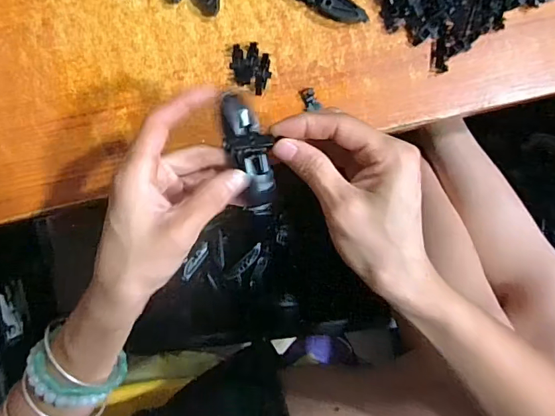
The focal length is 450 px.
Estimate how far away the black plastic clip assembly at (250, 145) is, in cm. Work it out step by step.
Endpoints: (241, 96), (255, 214)
Actual size ≈ 7.3 cm
Size in pixels = √((255 - 241)² + (214 - 96)²) = 119 px
Distance = focal length × actual size / size in pixels = 450 × 7.3 / 119 = 27.6 cm
